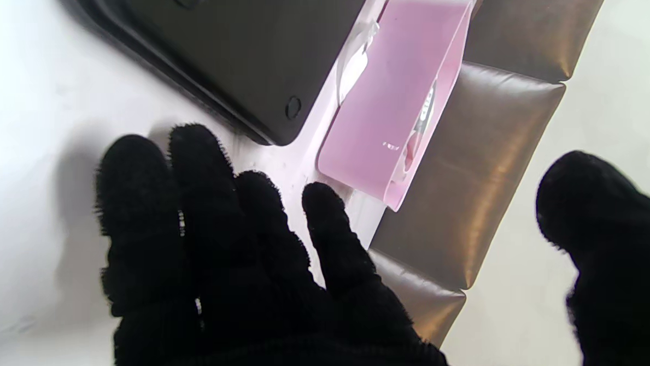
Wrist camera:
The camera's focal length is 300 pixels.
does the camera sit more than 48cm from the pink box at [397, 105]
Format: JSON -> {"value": false}
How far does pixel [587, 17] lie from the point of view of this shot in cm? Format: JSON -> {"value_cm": 50.9}
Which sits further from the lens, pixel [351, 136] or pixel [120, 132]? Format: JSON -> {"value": "pixel [351, 136]"}
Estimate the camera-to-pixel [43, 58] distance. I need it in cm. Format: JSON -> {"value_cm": 7.8}
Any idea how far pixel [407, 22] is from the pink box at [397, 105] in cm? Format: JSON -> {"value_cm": 6.7}
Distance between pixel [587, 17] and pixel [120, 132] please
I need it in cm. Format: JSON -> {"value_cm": 70.5}
